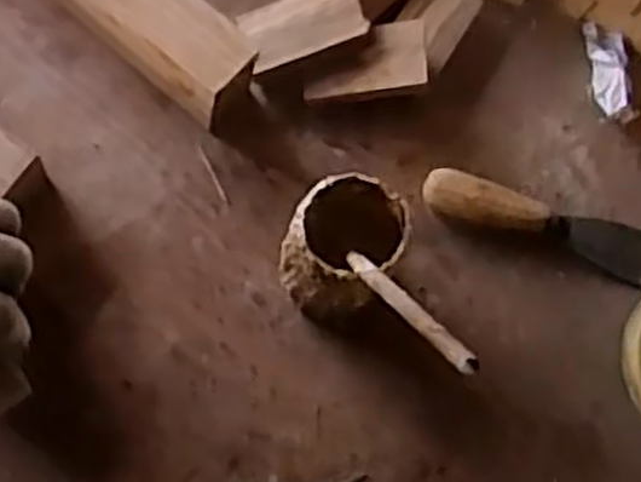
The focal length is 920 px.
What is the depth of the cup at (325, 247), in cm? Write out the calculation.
Opposite edges: (344, 172), (344, 318)
True span ≈ 8.8 cm
Apparent span = 318 - 172 = 146 px
Distance = focal length * true span / apparent span = 920 * 8.8 / 146 = 55.5 cm
